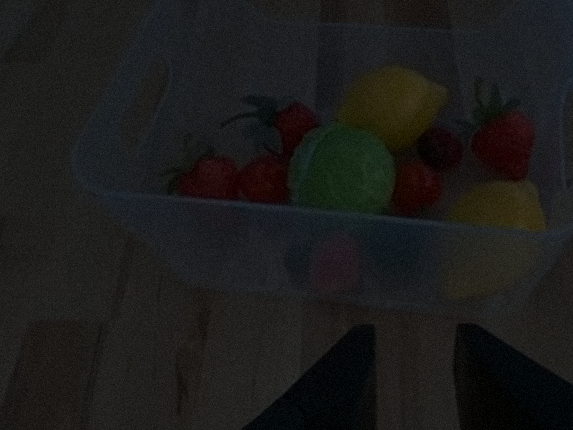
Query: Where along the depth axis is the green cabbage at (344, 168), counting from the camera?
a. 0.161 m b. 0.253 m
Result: b
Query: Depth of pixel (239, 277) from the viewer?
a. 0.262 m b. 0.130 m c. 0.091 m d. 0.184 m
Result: a
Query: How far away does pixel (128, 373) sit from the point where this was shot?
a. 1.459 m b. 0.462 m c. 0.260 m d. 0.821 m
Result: c
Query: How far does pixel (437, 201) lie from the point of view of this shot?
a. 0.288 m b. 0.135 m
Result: a
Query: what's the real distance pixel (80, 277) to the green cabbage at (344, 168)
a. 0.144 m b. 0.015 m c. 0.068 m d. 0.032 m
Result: a
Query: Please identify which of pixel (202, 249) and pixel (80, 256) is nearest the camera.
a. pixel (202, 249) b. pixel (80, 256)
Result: a
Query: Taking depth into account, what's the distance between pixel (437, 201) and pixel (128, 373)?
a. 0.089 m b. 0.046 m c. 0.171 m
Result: c
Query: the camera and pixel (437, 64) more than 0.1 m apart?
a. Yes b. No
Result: a
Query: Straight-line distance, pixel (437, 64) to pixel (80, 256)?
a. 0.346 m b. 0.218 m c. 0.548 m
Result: b
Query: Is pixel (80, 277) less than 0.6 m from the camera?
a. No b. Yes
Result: b
